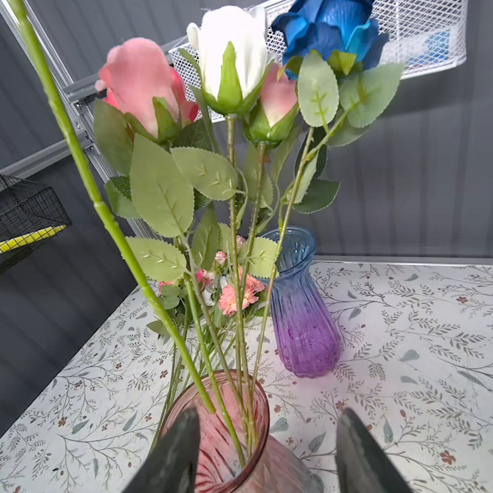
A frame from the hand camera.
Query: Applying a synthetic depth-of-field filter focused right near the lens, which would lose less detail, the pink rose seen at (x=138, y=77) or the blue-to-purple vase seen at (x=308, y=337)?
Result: the pink rose
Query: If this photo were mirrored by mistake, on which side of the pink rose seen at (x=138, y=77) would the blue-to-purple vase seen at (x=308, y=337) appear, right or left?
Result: left
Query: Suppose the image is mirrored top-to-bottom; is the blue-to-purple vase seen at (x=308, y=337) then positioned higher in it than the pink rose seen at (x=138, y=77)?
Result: yes
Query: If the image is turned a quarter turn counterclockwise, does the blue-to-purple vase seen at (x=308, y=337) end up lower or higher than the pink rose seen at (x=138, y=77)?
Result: higher
